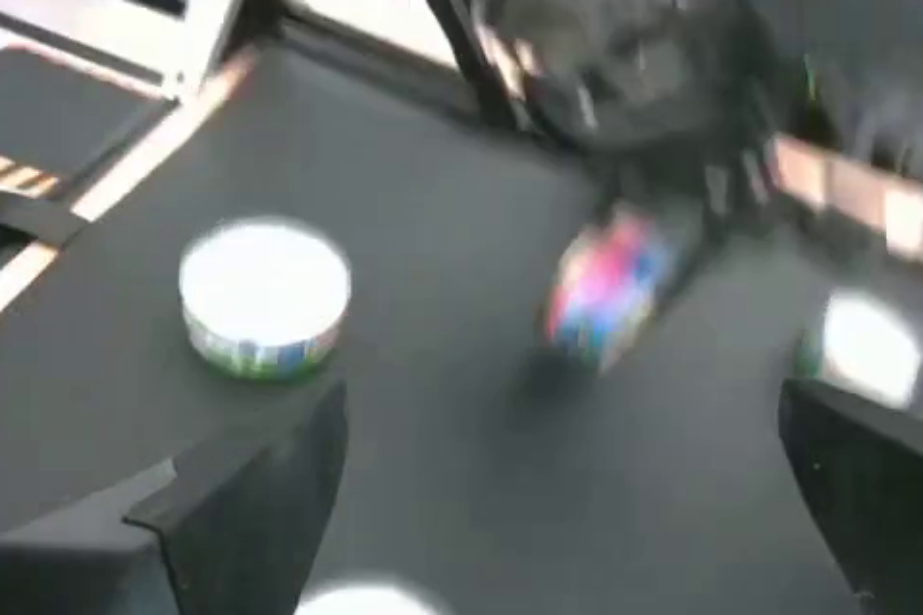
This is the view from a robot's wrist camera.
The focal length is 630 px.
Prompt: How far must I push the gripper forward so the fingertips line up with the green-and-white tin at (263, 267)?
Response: Something like 22.1 cm.

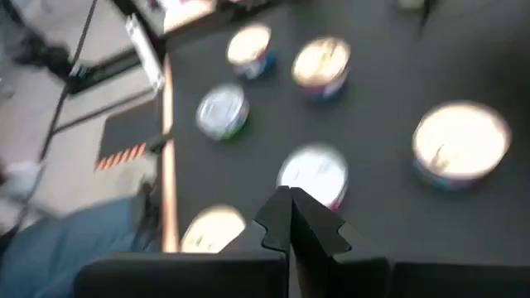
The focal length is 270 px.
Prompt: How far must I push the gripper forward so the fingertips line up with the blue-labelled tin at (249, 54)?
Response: Something like 42.6 cm.

